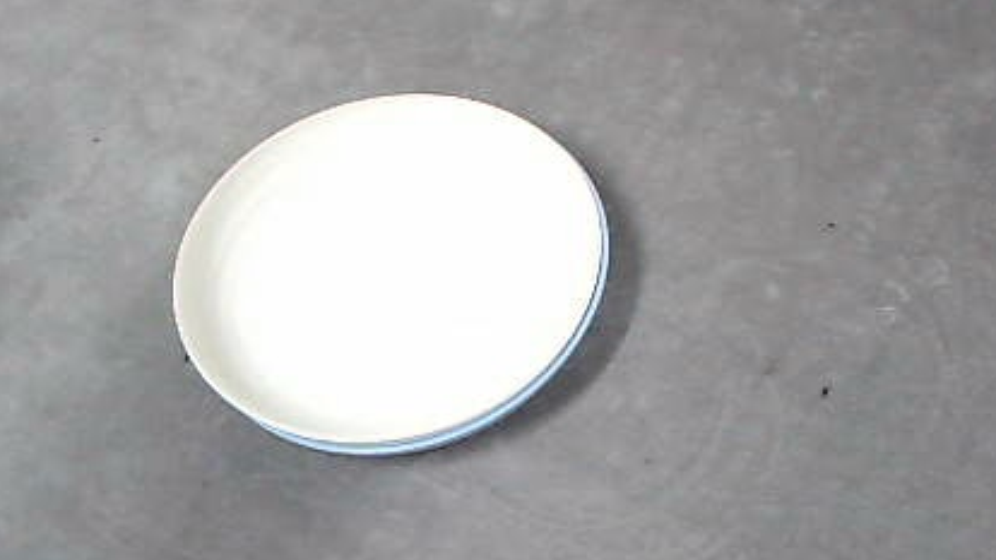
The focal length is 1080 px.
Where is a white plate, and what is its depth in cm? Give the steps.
Position in the image: (390, 275)
Endpoints: (248, 414), (536, 127)
Apparent size = sqrt((536 - 248)**2 + (414 - 127)**2) = 407 px
Real size ~ 19.7 cm
Distance from the camera = focal length * real size / apparent size = 1080 * 19.7 / 407 = 52.3 cm
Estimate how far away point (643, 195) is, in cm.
52.8
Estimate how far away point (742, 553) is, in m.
0.427
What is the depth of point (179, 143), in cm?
62.5
